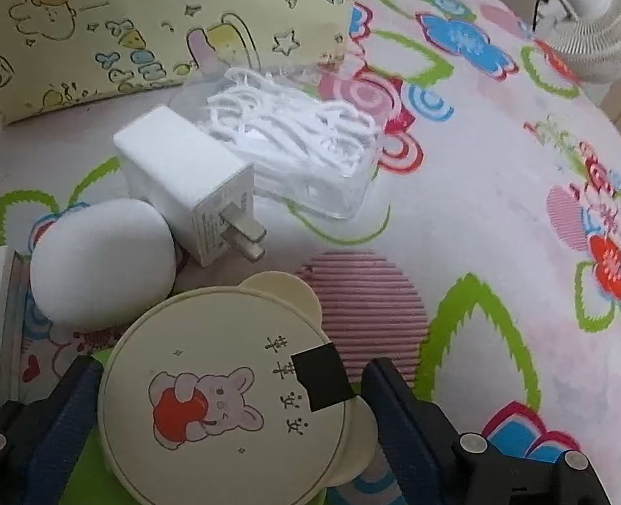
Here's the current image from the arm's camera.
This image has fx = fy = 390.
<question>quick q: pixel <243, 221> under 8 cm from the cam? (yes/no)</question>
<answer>no</answer>
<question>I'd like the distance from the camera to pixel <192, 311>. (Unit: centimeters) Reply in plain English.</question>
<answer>Pixel <192, 311> appears at a camera distance of 11.5 cm.</answer>
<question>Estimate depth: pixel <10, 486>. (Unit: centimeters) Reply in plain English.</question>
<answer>From the lens, pixel <10, 486> is about 5.0 cm away.</answer>
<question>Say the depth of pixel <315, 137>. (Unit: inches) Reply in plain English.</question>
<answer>Pixel <315, 137> has a depth from the camera of 6.3 in.</answer>
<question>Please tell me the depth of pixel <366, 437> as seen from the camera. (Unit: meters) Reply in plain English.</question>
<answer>From where the picture was taken, pixel <366, 437> is about 0.103 m away.</answer>
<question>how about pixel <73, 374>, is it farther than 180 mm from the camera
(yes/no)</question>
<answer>no</answer>
